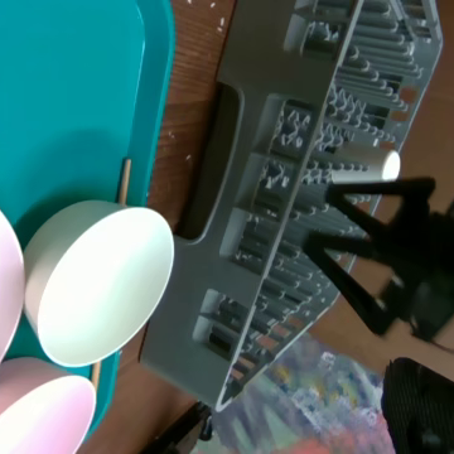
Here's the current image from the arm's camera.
### Is a right pan the correct fix for the grey dish rack seen at (329,61) being off-centre?
yes

### If this photo were flipped top-to-bottom, on which side would the tray seen at (6,90) appear, left or right?
left

